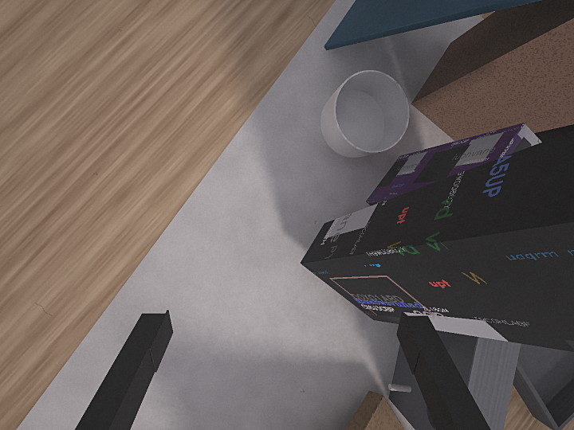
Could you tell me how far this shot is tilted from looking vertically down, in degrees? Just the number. 12
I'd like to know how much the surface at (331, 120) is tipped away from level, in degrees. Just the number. 89
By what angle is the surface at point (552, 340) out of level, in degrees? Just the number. 72
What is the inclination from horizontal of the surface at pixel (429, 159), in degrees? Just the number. 90
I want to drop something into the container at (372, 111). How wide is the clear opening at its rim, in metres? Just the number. 0.053
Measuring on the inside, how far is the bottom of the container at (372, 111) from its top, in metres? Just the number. 0.031
